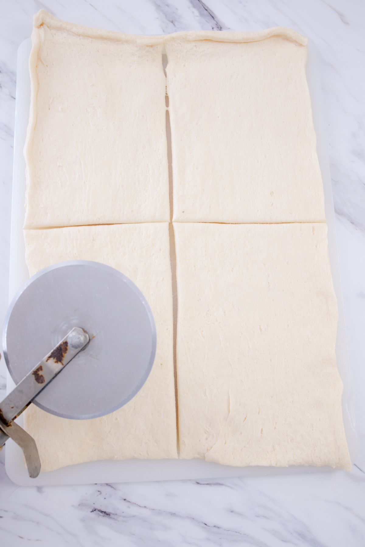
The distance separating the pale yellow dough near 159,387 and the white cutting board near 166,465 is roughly 2.2 inches.
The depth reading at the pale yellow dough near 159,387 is 10.8 inches.
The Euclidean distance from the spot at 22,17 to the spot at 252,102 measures 7.5 inches.
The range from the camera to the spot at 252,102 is 12.1 inches.
